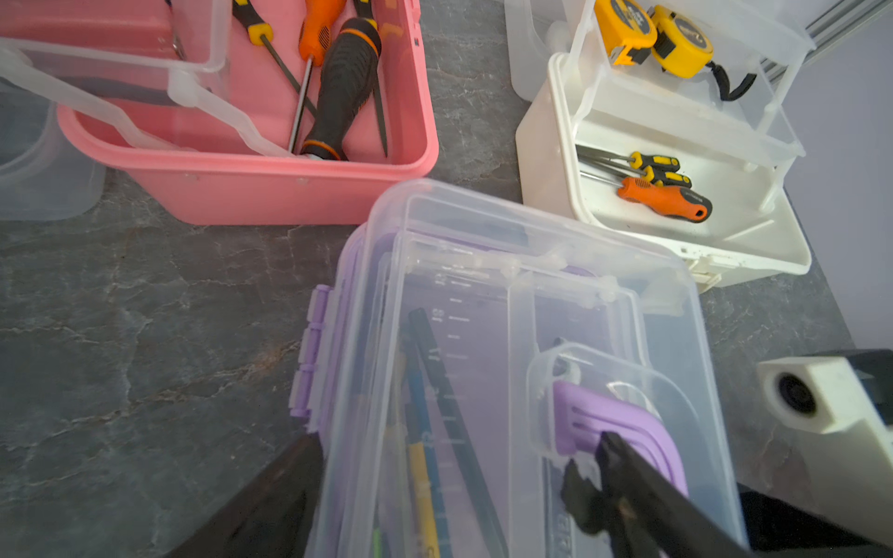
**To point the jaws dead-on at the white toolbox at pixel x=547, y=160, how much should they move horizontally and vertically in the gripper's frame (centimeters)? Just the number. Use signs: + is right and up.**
[+7.5, +5.3]

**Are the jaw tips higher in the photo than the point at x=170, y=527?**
yes

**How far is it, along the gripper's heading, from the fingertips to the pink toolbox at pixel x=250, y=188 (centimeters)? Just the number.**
9.7

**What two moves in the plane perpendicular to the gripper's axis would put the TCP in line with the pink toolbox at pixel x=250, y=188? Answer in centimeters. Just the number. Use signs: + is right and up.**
[-10.1, +5.3]

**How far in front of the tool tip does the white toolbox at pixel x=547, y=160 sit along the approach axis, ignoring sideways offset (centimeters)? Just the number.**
19.1

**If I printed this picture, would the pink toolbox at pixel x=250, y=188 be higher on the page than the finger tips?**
yes

